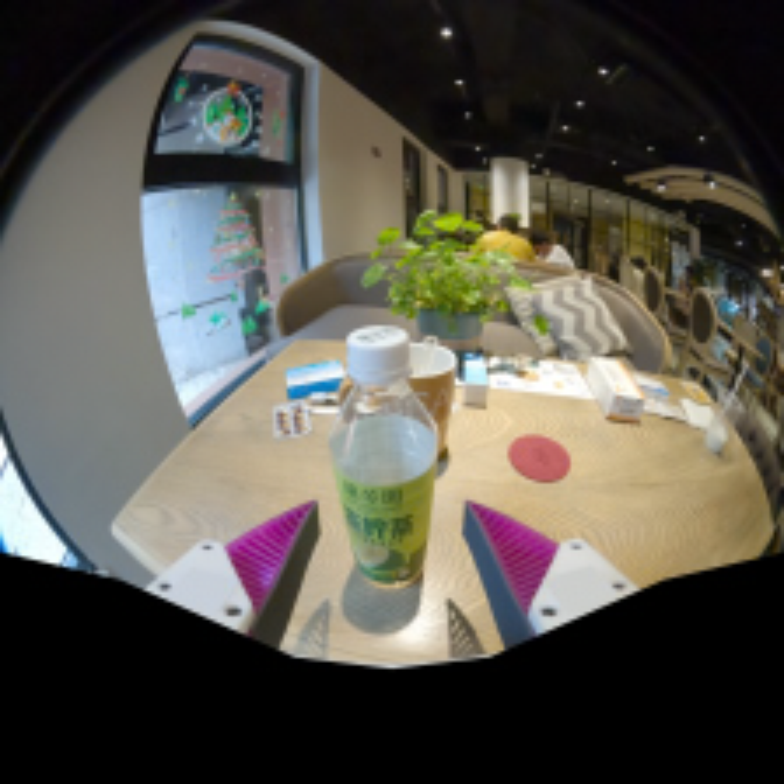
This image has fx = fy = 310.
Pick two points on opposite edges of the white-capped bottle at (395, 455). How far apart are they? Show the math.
True span ≈ 5.5 cm
Endpoints: (334, 455), (435, 455)
Span in the image = 435 - 334 = 101 px
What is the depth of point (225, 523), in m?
0.278
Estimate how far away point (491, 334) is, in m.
1.341
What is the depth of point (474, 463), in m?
0.365
